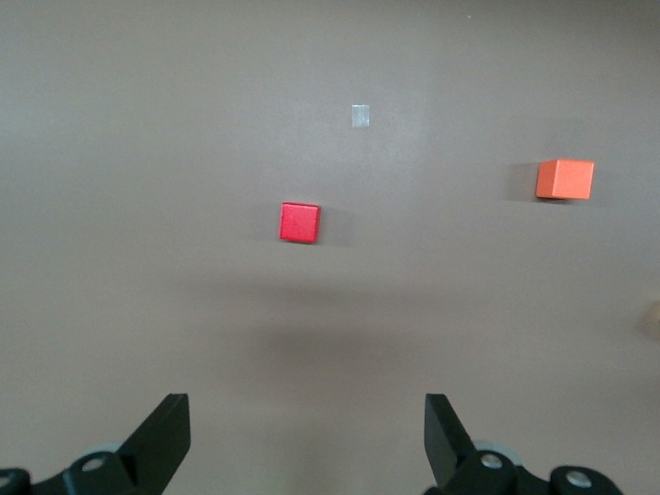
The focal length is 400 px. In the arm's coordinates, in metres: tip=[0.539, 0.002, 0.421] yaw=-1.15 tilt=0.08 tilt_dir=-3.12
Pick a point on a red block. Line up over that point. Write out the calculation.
Red block: at (299, 222)
Going straight down, the gripper lands at: (335, 247)
Gap right in the picture ≈ -0.046 m
Gap up in the picture ≈ 0.042 m
Picture right, in the arm's axes = (cos(yaw), sin(yaw)) = (cos(-1.15), sin(-1.15)) = (0.408, -0.913)
Picture up, in the arm's axes = (-sin(yaw), cos(yaw)) = (0.913, 0.408)
Move = gap right × picture right + gap up × picture up = -0.046 × (0.408, -0.913) + 0.042 × (0.913, 0.408) = (0.020, 0.059) m
New position = tip + move = (0.539, 0.002) + (0.020, 0.059) = (0.559, 0.061) m
Distance to move = √(0.020² + 0.059²) = 0.062 m
Lined up before the move (within 0.02 m)? 0.062 ≥ 0.02, so no
